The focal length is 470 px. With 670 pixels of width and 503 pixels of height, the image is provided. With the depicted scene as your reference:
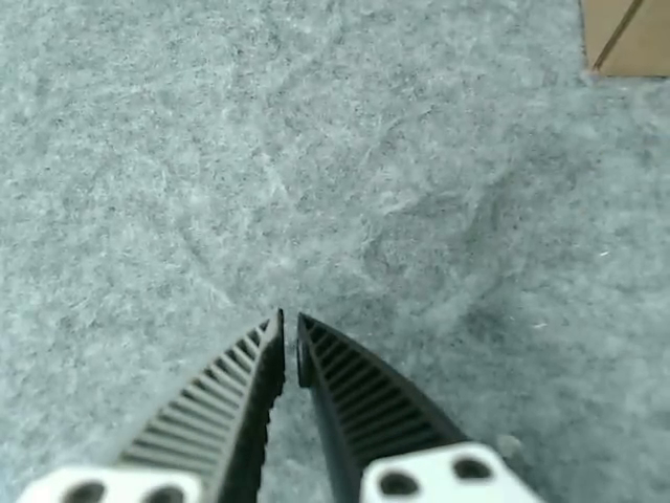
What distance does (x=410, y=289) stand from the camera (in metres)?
0.172

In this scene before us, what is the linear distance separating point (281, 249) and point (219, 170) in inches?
1.71

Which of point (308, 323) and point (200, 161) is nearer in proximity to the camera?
point (308, 323)

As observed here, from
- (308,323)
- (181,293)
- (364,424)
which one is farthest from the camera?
(181,293)

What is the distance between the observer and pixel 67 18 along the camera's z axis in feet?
0.727

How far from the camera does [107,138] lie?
202mm

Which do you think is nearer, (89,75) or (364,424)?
(364,424)

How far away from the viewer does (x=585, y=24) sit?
0.621 ft

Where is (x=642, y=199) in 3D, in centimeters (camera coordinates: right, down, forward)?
(11.1, -2.0, 17.1)

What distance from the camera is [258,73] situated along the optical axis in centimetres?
20.2

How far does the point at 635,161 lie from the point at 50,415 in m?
0.236

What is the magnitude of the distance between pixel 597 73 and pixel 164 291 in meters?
0.189

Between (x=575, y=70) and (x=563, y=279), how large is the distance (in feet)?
0.278

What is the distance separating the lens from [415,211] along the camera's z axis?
179 mm

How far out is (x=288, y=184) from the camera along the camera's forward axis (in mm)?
188

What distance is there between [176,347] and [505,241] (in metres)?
0.127

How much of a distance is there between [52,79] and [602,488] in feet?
0.883

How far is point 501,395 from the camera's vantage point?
159 mm

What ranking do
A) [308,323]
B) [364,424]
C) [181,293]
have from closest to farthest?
[364,424] < [308,323] < [181,293]

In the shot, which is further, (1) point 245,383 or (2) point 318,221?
(2) point 318,221

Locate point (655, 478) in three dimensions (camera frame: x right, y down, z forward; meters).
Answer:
(0.102, 0.070, 0.149)

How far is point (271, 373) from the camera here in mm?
113

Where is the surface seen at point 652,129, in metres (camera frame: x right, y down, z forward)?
(0.120, -0.048, 0.178)
